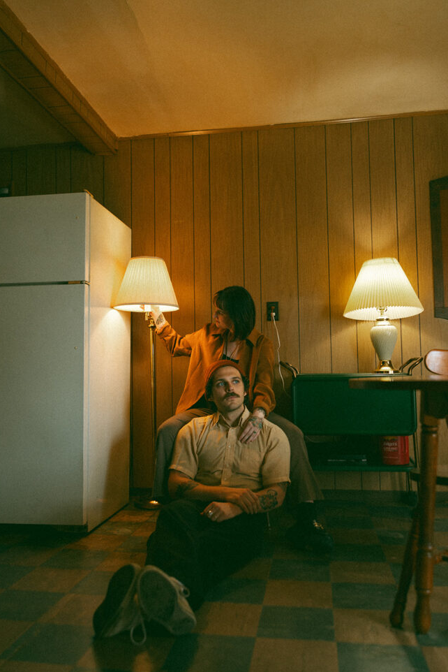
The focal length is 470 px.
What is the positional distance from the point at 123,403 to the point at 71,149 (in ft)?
5.85

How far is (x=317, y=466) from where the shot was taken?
2501 millimetres

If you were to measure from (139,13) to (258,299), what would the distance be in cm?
163

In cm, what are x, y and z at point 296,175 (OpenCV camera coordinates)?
(47, -103, 302)

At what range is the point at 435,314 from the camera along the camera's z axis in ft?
9.37

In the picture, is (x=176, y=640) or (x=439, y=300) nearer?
(x=176, y=640)

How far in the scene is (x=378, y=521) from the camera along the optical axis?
2.42 meters

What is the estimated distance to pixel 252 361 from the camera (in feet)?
8.42

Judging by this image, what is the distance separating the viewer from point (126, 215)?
10.4 ft

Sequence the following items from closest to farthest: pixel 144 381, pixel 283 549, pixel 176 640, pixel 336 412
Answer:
pixel 176 640 → pixel 283 549 → pixel 336 412 → pixel 144 381

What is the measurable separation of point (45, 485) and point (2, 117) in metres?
2.18

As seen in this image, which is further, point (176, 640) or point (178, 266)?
point (178, 266)

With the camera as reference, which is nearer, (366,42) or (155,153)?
(366,42)

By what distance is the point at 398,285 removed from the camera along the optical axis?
8.42 feet

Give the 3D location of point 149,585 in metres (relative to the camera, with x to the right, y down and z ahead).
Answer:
(-0.20, 0.68, 1.30)

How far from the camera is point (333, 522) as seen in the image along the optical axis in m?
2.42

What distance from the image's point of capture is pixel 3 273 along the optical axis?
2.36 metres

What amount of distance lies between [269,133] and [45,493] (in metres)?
2.51

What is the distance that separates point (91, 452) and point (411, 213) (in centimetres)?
234

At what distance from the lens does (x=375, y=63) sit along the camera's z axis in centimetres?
248

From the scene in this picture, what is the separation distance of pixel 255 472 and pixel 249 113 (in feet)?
7.15

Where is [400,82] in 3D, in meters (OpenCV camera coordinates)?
(1.00, -1.43, 2.64)

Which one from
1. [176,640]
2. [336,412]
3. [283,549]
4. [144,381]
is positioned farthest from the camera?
[144,381]
